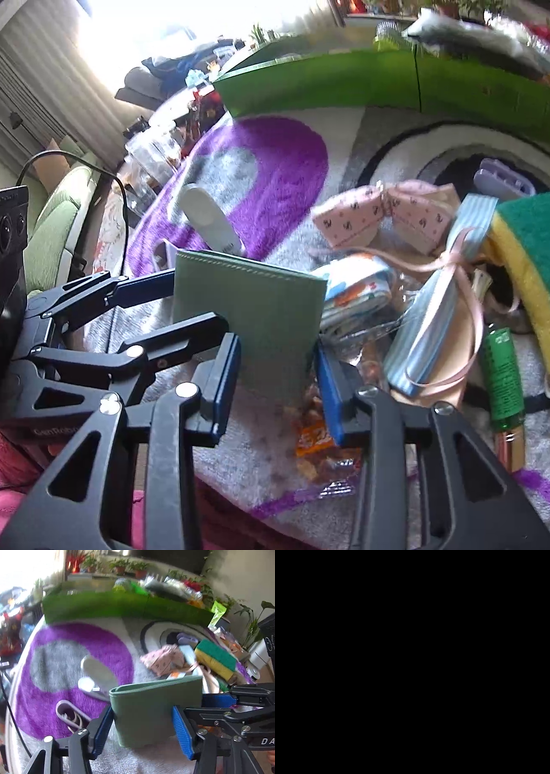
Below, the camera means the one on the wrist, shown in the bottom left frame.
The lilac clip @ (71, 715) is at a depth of 12cm.
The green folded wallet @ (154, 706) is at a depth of 11cm.
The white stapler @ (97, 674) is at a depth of 13cm.
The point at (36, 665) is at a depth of 16cm.
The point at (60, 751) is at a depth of 5cm.
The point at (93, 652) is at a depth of 21cm.
